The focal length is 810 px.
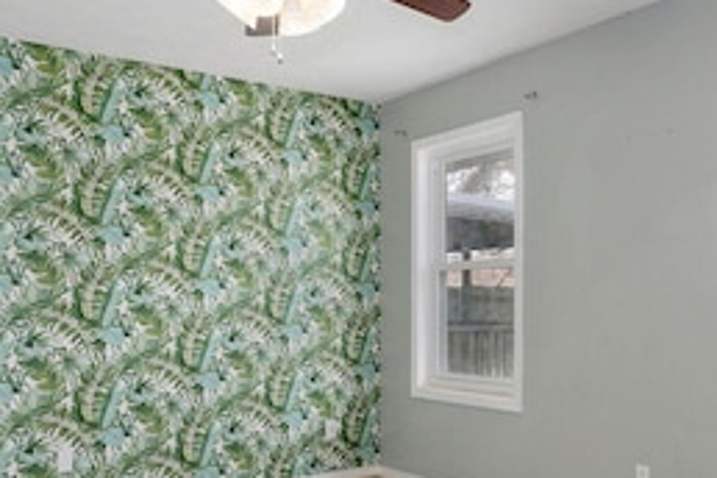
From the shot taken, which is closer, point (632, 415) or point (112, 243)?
point (632, 415)

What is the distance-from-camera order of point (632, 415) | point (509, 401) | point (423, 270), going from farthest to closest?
point (423, 270) > point (509, 401) > point (632, 415)

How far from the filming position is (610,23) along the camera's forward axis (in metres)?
3.86

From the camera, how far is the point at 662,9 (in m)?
3.59

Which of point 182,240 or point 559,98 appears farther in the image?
point 182,240

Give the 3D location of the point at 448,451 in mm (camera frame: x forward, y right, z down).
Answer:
(4812, 564, 1297)

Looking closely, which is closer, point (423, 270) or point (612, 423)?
point (612, 423)

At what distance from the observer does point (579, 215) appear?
3.98 meters

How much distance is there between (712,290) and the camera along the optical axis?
3.26 meters

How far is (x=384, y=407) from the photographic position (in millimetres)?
5445

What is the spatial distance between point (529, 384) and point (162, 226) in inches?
88.9

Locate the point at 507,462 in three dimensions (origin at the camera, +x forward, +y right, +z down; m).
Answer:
(4.35, 0.84, 1.25)

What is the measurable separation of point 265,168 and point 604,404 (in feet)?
8.37

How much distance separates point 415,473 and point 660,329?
2190mm

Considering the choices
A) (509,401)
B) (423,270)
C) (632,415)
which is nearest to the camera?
(632,415)

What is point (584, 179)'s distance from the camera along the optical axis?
3964 mm

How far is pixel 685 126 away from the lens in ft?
11.3

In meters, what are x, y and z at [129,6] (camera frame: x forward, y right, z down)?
(3.96, -1.00, -1.03)

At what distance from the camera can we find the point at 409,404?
17.0ft

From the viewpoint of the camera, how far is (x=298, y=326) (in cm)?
524

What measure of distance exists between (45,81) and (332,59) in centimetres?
148

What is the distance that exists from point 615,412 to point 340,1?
227 cm

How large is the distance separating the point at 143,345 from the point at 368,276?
1.54 m
